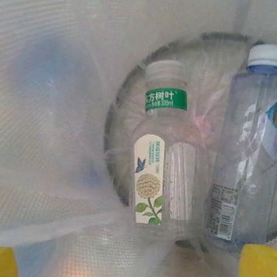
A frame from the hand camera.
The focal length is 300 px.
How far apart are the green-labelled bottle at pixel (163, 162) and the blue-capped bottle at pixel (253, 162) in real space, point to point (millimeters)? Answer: That's roughly 76 mm.
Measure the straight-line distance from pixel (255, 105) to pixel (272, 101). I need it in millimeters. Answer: Around 14 mm, point to point.
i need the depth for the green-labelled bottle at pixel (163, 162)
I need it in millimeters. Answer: Around 265 mm.
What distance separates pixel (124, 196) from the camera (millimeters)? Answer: Depth: 322 mm.
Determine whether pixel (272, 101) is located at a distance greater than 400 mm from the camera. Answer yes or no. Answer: no
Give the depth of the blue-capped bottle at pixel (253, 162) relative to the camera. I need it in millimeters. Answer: It's about 264 mm away.
